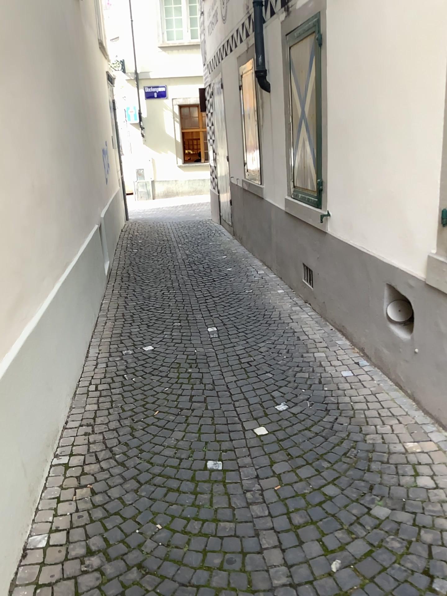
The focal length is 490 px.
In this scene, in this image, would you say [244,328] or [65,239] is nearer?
[65,239]

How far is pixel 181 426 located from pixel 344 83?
2580 millimetres

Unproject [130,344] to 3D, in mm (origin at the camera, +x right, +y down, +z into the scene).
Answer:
(-773, 446, 4145)

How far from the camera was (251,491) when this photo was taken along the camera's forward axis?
7.72 feet

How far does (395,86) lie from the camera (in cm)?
278

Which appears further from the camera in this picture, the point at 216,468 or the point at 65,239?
the point at 65,239

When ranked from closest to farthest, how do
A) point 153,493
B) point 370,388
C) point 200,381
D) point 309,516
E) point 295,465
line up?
point 309,516 → point 153,493 → point 295,465 → point 370,388 → point 200,381

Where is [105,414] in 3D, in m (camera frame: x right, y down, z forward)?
(-0.73, 0.76, 3.05)

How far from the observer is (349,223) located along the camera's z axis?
3.70 metres

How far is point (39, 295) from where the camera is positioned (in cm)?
268

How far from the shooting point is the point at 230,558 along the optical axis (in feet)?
6.44

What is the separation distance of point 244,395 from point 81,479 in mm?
1216

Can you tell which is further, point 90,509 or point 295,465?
point 295,465

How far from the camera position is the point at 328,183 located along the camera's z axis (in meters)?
4.06

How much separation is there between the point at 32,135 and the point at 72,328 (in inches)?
51.0

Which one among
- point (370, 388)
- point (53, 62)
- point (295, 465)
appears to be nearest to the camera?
point (295, 465)

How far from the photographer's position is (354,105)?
133 inches

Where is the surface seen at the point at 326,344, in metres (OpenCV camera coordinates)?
(0.83, 0.43, 3.96)

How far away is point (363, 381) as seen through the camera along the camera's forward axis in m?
3.29

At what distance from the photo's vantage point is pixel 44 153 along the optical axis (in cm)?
312

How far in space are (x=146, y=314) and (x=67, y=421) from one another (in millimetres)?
2008

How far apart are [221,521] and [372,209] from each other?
2147 mm

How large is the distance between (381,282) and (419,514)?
5.14 ft
